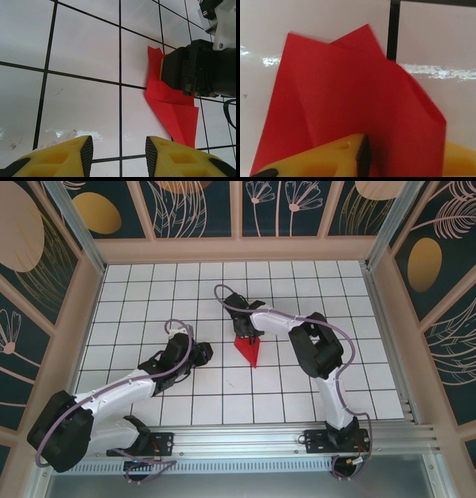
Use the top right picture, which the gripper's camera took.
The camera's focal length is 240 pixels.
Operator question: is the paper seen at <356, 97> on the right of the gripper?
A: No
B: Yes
A
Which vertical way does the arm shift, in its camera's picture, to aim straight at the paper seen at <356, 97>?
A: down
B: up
B
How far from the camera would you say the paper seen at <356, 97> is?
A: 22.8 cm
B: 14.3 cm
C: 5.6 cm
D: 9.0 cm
D
